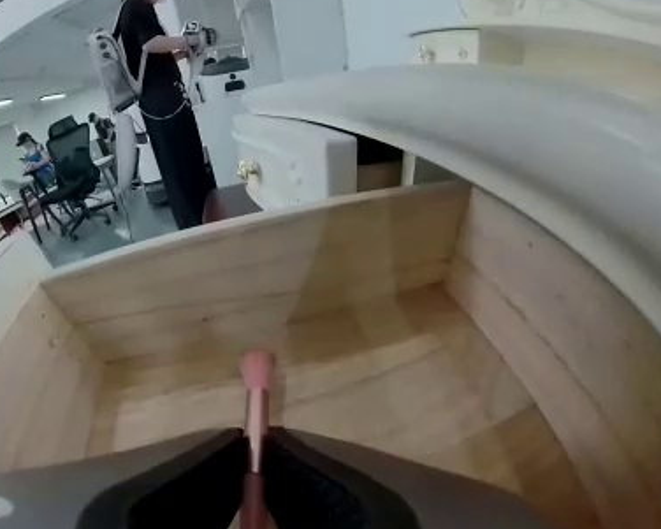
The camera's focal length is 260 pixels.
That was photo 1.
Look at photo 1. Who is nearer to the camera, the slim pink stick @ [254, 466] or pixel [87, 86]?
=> the slim pink stick @ [254, 466]
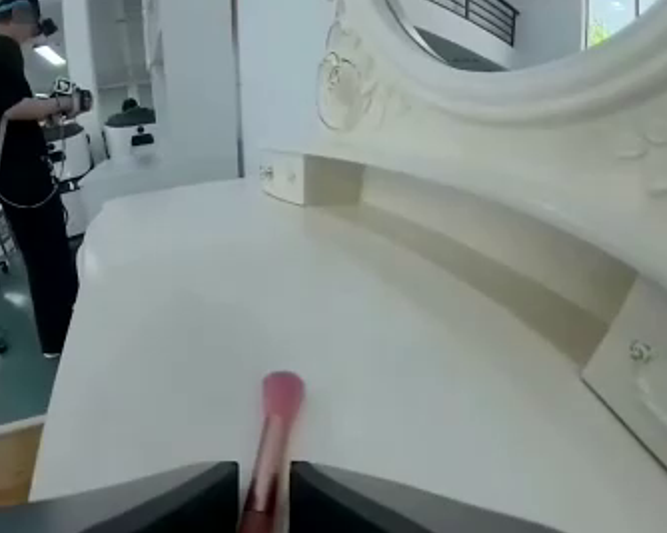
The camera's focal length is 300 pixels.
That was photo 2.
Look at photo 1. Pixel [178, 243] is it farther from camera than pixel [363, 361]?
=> no
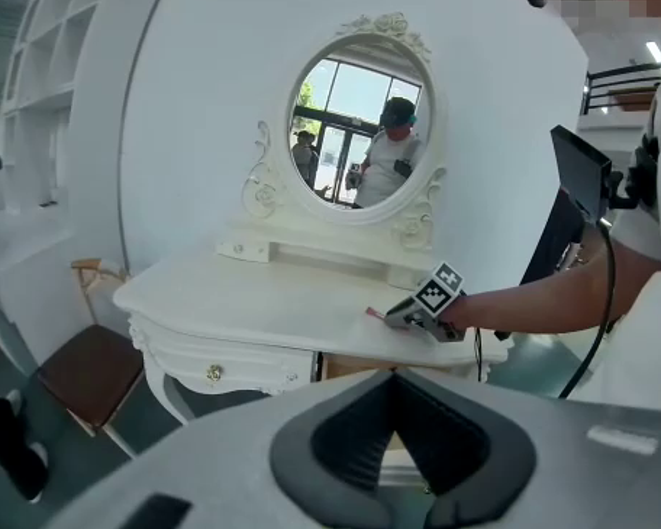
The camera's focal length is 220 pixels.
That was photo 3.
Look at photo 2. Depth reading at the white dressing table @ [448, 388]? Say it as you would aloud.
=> sixteen centimetres
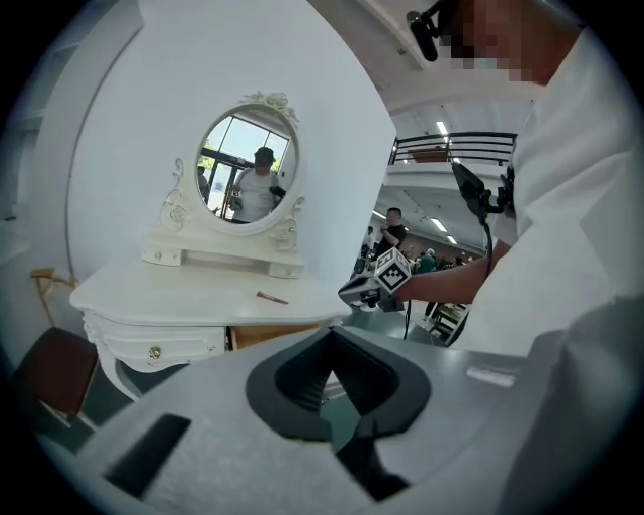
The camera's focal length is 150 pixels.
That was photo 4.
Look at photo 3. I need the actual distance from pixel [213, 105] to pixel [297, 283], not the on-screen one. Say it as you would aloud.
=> sixty-six centimetres
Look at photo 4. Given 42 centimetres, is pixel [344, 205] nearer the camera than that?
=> no
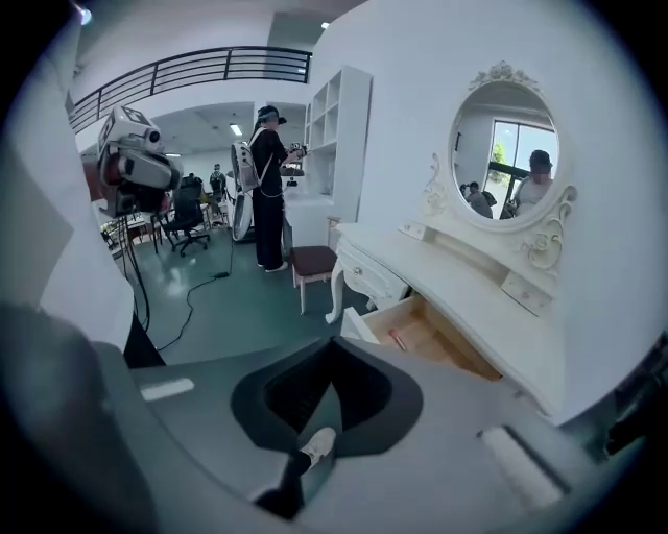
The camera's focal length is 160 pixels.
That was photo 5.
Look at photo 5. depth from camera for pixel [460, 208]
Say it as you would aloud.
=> fifty-seven centimetres
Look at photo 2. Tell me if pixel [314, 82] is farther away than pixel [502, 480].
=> yes
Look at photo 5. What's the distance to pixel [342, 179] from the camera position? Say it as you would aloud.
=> one hundred twenty-one centimetres
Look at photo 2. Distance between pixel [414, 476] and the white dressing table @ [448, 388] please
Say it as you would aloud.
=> six centimetres
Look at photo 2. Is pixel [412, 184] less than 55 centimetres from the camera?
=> yes
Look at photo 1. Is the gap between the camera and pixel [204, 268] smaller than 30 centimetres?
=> yes
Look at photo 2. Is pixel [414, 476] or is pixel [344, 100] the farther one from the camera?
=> pixel [344, 100]
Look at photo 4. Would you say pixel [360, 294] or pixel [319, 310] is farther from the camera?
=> pixel [319, 310]
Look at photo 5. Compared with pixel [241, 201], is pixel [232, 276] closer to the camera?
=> no
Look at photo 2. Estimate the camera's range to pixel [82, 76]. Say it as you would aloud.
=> one hundred ninety-seven centimetres
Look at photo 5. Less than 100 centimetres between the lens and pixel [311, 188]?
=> no
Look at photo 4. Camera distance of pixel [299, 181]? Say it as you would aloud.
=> seventy-five centimetres
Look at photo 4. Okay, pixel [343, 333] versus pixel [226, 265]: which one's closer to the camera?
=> pixel [343, 333]
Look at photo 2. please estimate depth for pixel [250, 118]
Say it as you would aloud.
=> one hundred centimetres
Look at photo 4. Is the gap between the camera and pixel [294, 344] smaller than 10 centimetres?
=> yes
